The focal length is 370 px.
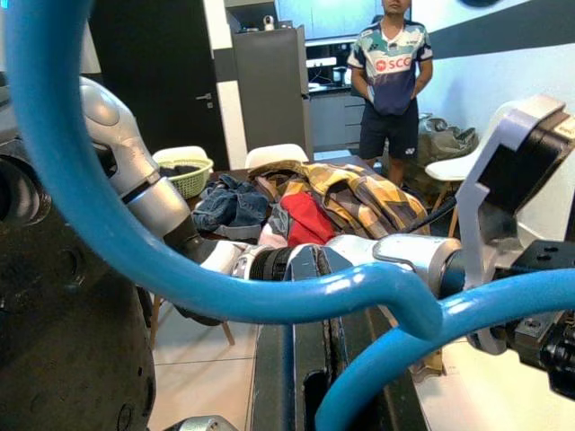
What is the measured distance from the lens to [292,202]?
919mm

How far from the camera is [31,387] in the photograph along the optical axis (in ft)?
0.761

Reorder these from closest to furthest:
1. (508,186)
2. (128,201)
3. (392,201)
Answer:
(508,186) → (128,201) → (392,201)

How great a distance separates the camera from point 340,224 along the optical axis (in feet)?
2.693

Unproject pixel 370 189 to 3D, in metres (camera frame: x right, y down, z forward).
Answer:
(0.185, -0.044, 0.810)

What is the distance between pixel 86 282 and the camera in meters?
0.262

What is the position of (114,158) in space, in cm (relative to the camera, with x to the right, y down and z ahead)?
(-14.5, -4.3, 30.4)

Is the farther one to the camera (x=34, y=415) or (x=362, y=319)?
(x=34, y=415)

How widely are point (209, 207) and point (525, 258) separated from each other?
2.707 feet

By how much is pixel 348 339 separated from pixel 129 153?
0.297 metres

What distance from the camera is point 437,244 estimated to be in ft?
0.893

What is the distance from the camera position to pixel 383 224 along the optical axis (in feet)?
2.608

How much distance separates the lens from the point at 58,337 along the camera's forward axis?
0.803 ft

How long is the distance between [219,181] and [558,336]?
0.955 metres

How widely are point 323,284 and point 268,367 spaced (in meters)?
0.021

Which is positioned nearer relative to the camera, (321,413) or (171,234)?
(321,413)

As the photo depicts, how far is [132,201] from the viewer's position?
1.036 ft

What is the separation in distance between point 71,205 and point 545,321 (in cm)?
22.0

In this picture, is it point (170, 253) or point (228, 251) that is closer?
point (170, 253)

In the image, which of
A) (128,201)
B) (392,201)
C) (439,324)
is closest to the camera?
(439,324)

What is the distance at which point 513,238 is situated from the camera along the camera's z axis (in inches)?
8.44

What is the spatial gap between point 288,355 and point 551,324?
181mm

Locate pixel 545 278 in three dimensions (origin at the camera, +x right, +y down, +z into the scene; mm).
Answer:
(44, 12, 61)
